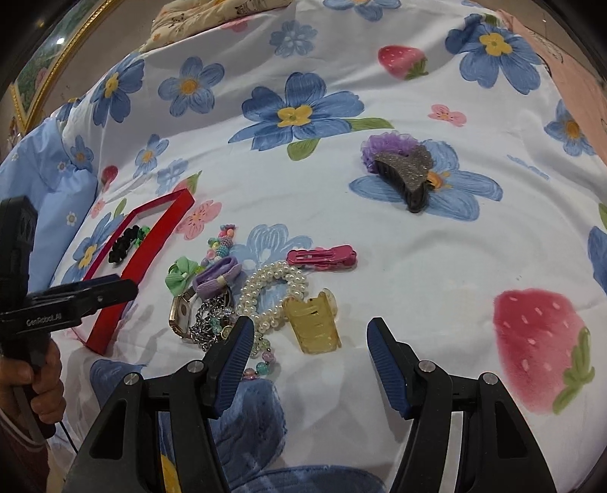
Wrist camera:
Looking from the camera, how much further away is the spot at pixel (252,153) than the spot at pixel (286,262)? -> 17.3 centimeters
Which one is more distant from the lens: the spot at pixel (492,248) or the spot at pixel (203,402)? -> the spot at pixel (492,248)
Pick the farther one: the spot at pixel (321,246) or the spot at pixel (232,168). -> the spot at pixel (232,168)
